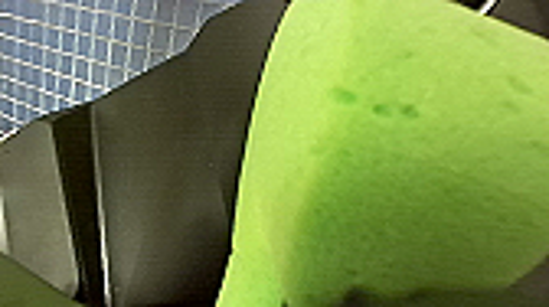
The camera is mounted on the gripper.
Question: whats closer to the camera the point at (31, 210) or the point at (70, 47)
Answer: point at (31, 210)

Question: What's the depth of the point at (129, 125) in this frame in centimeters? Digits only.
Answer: 31.7

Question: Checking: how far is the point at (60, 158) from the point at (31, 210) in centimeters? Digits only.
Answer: 7.8

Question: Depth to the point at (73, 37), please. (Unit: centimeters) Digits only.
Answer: 63.8

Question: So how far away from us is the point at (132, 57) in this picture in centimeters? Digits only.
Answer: 58.5

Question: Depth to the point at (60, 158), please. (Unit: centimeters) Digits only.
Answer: 31.0

